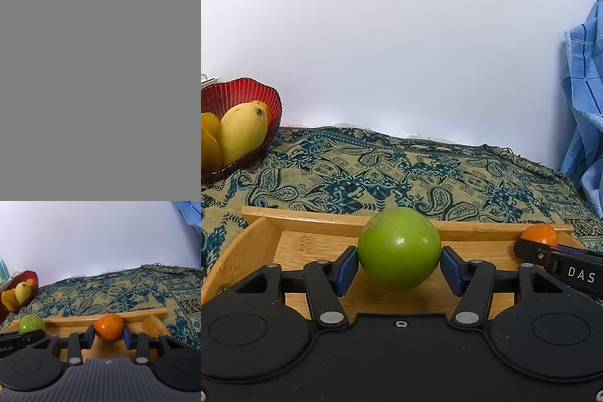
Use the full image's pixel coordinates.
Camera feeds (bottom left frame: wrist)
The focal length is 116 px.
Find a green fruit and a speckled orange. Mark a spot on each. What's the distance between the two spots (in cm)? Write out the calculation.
Green fruit: pixel (31, 324), depth ≈ 16.1 cm
Speckled orange: pixel (108, 326), depth ≈ 12.8 cm
Gap in the image plane ≈ 13.2 cm
Depth gap = 16.1 - 12.8 = 3.3 cm
Total distance = √(gap in the image plane² + depth gap²) = √(13.2² + 3.3²) = 13.6 cm
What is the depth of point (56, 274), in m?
0.572
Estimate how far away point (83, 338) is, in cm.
9.8
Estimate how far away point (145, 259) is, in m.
0.485
